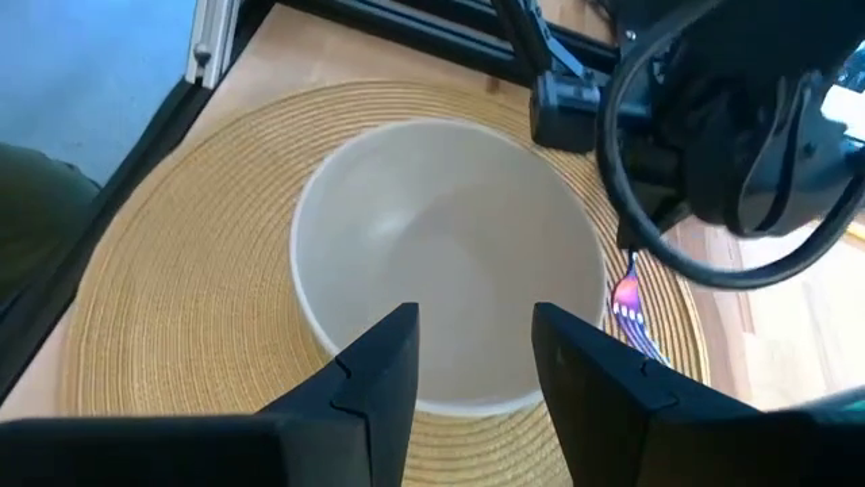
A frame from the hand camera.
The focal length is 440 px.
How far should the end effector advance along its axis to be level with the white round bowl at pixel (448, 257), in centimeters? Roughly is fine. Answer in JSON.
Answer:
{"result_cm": 16}
